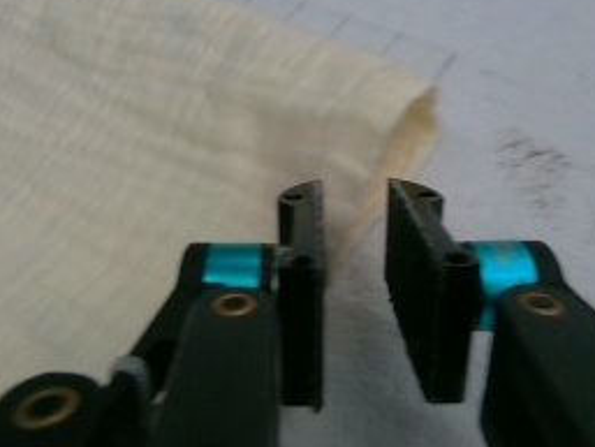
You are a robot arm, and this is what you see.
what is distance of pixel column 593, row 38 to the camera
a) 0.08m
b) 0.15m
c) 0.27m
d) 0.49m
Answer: b
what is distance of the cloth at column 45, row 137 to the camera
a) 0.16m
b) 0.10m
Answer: a
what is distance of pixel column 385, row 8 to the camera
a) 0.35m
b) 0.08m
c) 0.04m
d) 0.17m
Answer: d
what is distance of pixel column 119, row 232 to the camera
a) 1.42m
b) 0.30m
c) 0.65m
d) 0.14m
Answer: d
